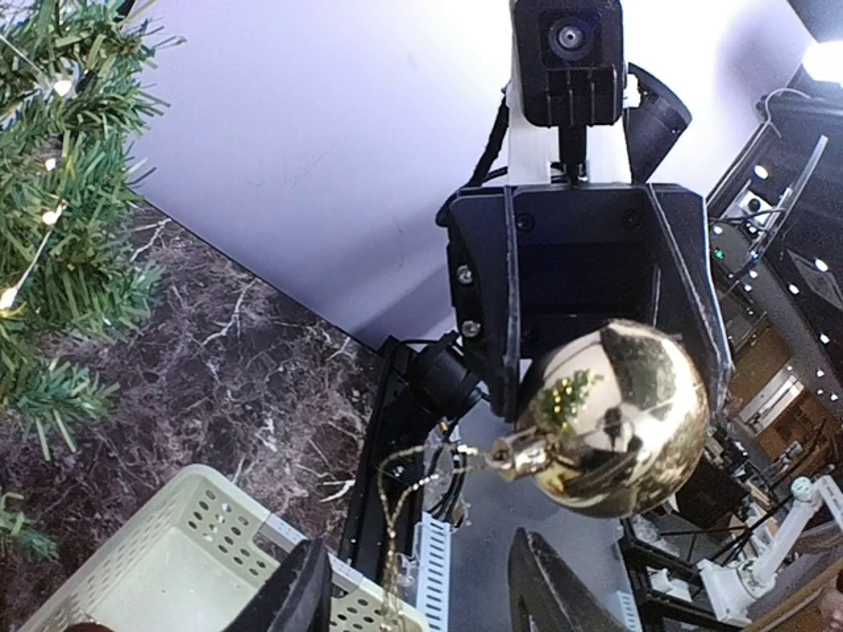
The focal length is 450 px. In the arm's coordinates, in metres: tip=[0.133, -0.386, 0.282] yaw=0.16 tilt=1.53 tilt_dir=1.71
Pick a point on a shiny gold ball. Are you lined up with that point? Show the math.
Shiny gold ball: pixel (613, 420)
Spot straight below the gripper: below the image
Gap right in the image ~ 0.012 m
Gap up in the image ~ 0.006 m
Image right, in the arm's axes = (cos(yaw), sin(yaw)) = (cos(0.16), sin(0.16)) = (0.987, 0.159)
Image up, in the arm's axes = (-sin(yaw), cos(yaw)) = (-0.159, 0.987)
Move = gap right * image right + gap up * image up = 0.012 * (0.987, 0.159) + 0.006 * (-0.159, 0.987) = (0.011, 0.008) m
Goal = tip + move = (0.133, -0.386) + (0.011, 0.008) = (0.144, -0.378) m
Distance to move = sqrt(0.011**2 + 0.008**2) = 0.014 m
Lined up (within 0.02 m)? 0.014 < 0.02, so yes
